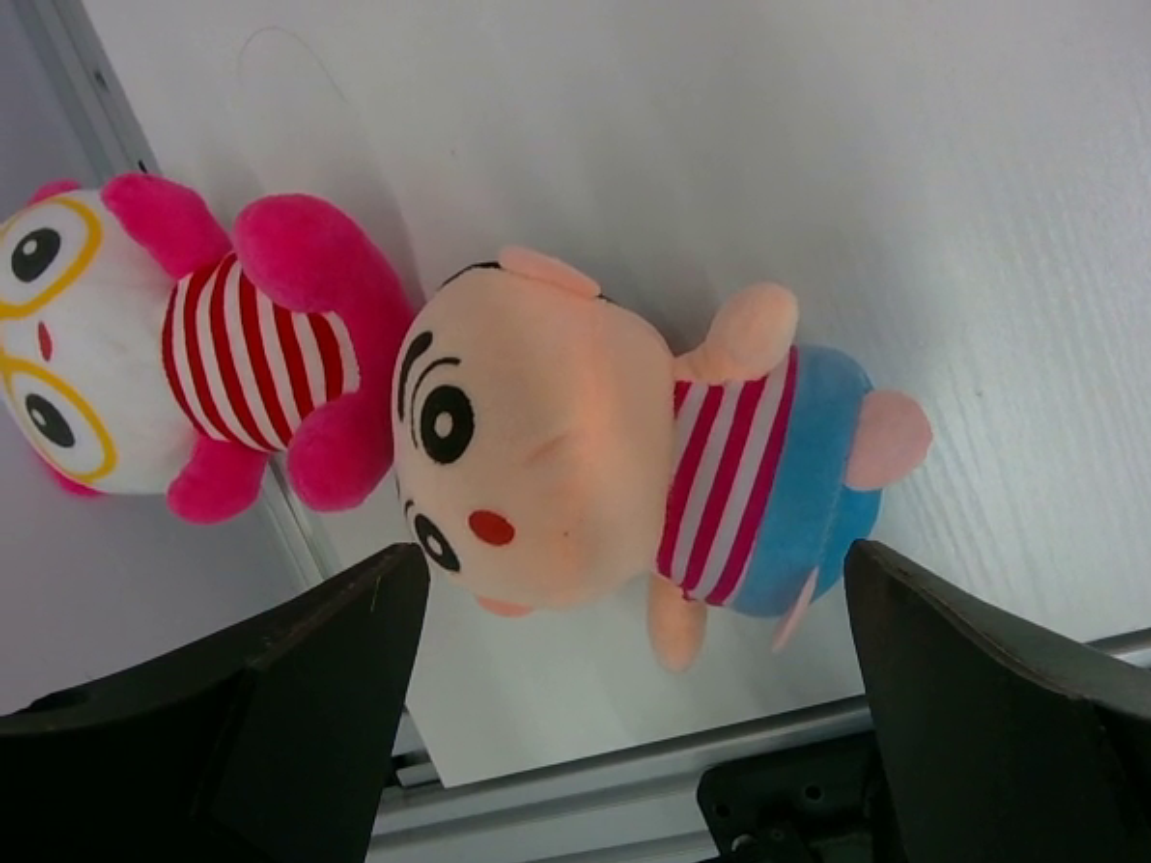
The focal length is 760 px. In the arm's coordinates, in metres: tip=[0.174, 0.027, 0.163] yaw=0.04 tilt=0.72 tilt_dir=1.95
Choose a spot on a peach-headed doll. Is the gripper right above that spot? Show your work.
Peach-headed doll: pixel (572, 458)
Going straight down, the gripper lands at: (711, 477)
Error right in the image: about -0.035 m
Error up in the image: about 0.008 m
Image right, in the arm's axes = (cos(yaw), sin(yaw)) = (cos(0.04), sin(0.04)) = (0.999, 0.040)
Image up, in the arm's axes = (-sin(yaw), cos(yaw)) = (-0.040, 0.999)
Move = error right * image right + error up * image up = -0.035 * (0.999, 0.040) + 0.008 * (-0.040, 0.999) = (-0.035, 0.007) m
New position = tip + move = (0.174, 0.027) + (-0.035, 0.007) = (0.139, 0.034) m
Length of the move = sqrt((-0.035)^2 + 0.007^2) = 0.036 m
Lined up (within 0.02 m)? 0.036 >= 0.02, so no
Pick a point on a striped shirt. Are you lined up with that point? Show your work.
Striped shirt: pixel (252, 365)
Going straight down, the gripper lands at: (711, 477)
Error right in the image: about -0.171 m
Error up in the image: about 0.031 m
Image right, in the arm's axes = (cos(yaw), sin(yaw)) = (cos(0.04), sin(0.04)) = (0.999, 0.040)
Image up, in the arm's axes = (-sin(yaw), cos(yaw)) = (-0.040, 0.999)
Move = error right * image right + error up * image up = -0.171 * (0.999, 0.040) + 0.031 * (-0.040, 0.999) = (-0.172, 0.024) m
New position = tip + move = (0.174, 0.027) + (-0.172, 0.024) = (0.002, 0.051) m
Length of the move = sqrt((-0.172)^2 + 0.024^2) = 0.174 m
Lined up (within 0.02 m)? 0.174 >= 0.02, so no
